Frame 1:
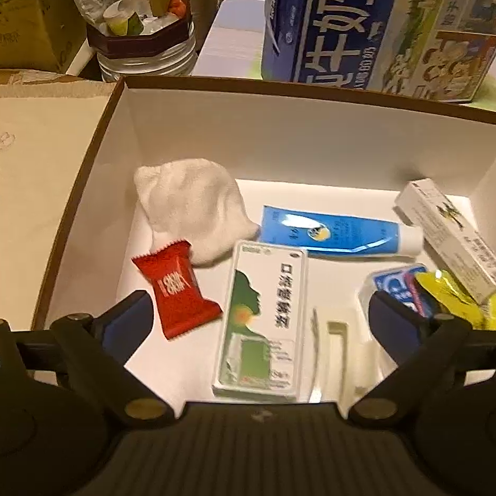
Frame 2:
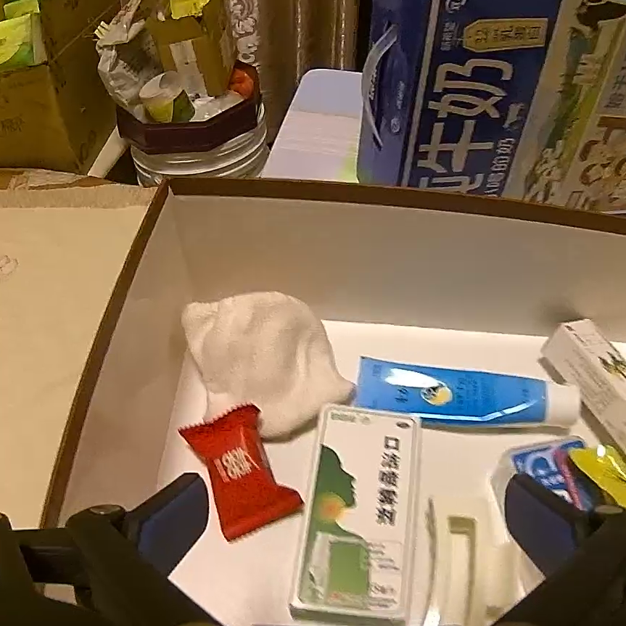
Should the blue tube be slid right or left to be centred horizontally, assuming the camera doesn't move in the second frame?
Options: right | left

left

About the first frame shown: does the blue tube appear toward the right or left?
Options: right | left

right

